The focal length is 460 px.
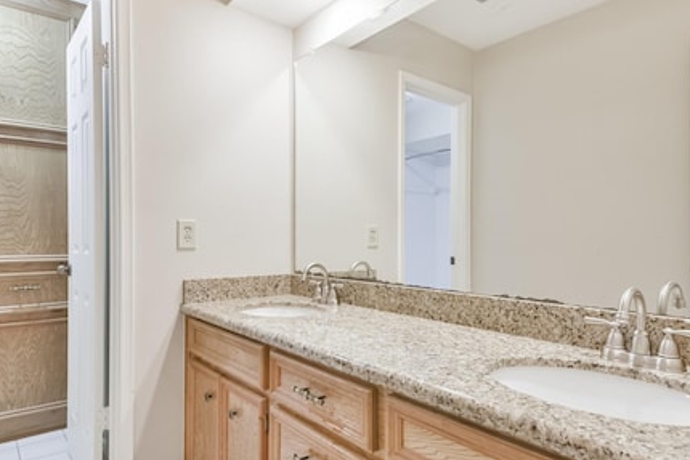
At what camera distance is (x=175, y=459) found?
180 centimetres

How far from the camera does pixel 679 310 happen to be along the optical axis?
1.03 meters

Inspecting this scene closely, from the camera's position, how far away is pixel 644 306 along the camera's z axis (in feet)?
3.32

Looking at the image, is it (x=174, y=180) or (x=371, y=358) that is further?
(x=174, y=180)

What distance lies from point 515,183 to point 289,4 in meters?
1.26

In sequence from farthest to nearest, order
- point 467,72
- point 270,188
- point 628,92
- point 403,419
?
point 270,188
point 467,72
point 628,92
point 403,419

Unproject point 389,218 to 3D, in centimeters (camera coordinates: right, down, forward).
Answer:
(17, -4, 182)

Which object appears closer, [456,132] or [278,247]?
[456,132]

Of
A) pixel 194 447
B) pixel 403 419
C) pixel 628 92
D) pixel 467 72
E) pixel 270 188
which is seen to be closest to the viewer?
pixel 403 419

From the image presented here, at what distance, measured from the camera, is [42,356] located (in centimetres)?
240

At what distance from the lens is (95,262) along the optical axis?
1.72m

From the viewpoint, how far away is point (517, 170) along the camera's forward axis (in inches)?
53.7

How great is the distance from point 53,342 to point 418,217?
2106 millimetres

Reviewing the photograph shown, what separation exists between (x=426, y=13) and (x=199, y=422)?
5.61ft

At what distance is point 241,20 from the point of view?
6.57 ft

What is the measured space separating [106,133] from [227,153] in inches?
18.2

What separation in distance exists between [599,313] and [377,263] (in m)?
0.88

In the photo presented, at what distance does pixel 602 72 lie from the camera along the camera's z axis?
3.87ft

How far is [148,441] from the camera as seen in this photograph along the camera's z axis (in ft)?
5.70

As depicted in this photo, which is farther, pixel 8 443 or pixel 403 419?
pixel 8 443

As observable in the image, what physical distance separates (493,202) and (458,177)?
16 centimetres

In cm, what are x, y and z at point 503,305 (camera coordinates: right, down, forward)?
(46, 22, 133)

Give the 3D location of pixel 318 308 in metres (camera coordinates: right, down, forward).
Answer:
(-0.11, 0.32, 1.81)
